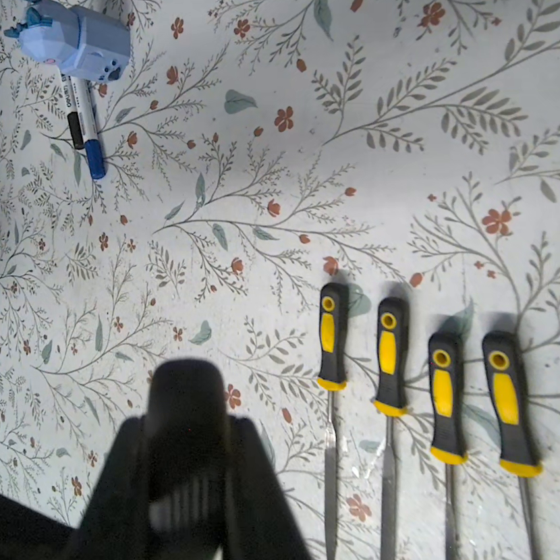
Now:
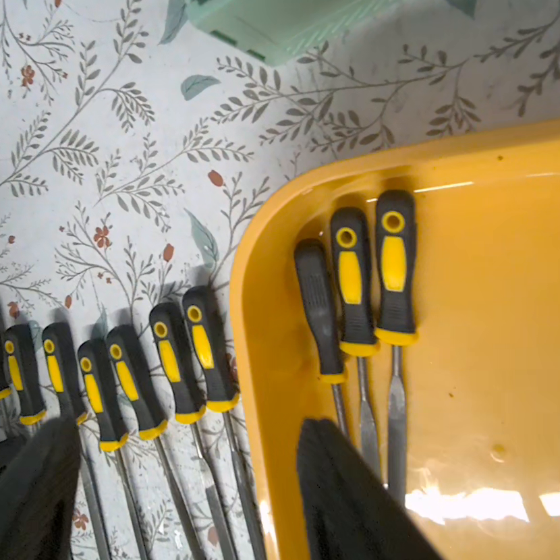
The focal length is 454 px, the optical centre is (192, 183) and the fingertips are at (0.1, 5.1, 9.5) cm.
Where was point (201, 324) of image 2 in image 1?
out of view
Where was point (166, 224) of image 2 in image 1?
out of view
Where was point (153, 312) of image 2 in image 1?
out of view
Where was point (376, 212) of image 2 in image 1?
out of view
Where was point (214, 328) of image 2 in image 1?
out of view
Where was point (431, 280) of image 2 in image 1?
out of view
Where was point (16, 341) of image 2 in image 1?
[337, 300]
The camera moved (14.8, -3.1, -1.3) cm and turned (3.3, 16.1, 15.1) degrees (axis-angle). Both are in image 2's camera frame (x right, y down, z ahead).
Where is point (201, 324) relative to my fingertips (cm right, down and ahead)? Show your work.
In image 1: out of view, so can't triangulate
Depth by eye ≈ 24.1 cm
Right of the camera ≈ 0.5 cm
Down from the camera ≈ 7.0 cm
From the fingertips = (right, down, depth) − fingertips = (0.5, 7.0, 24.1) − (0.1, 5.1, 9.5) = (0.4, 1.9, 14.6) cm
Would the fingertips close on that exact spot? no
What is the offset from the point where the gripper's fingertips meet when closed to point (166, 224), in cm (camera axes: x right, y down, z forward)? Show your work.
In image 1: out of view, so can't triangulate
Depth by eye ≈ 26.5 cm
Right of the camera ≈ -1.5 cm
Down from the camera ≈ 2.2 cm
From the fingertips = (right, down, depth) − fingertips = (-1.5, 2.2, 26.5) − (0.1, 5.1, 9.5) = (-1.6, -2.9, 17.0) cm
Would the fingertips close on that exact spot? no
